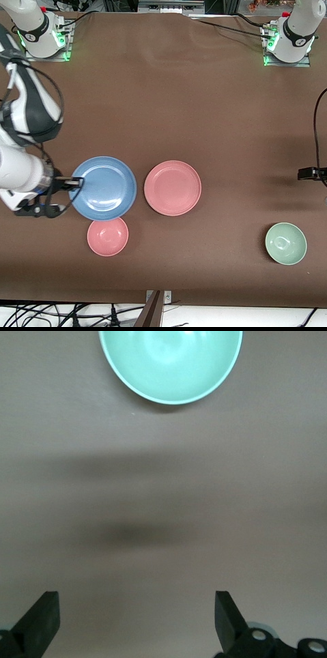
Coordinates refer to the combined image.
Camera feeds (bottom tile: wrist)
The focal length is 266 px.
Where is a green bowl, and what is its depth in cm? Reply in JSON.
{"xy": [171, 361], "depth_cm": 28.8}
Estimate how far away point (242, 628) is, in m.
0.113
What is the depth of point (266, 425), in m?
0.331
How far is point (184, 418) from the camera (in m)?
0.316
